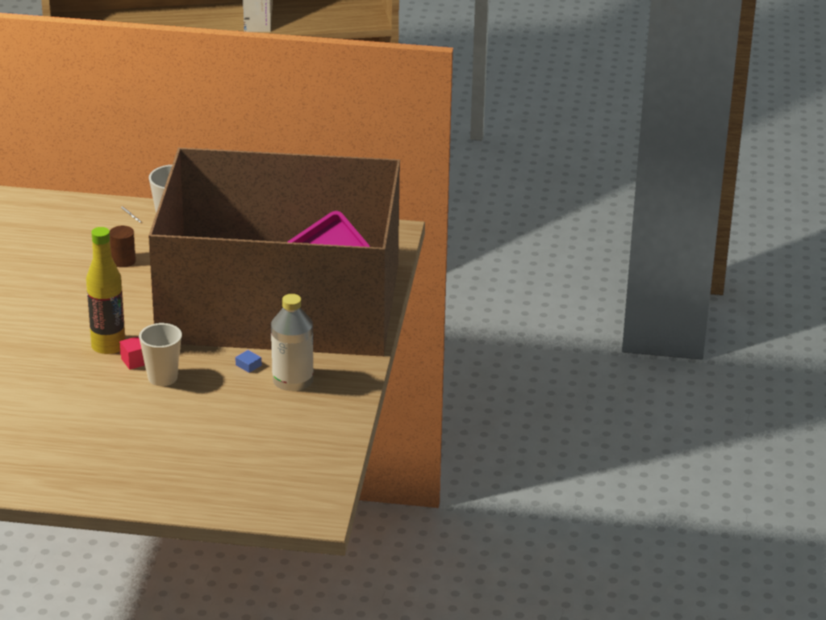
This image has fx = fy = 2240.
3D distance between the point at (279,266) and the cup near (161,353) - 0.25 m
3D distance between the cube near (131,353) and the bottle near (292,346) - 0.29 m
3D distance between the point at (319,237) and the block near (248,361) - 0.30 m
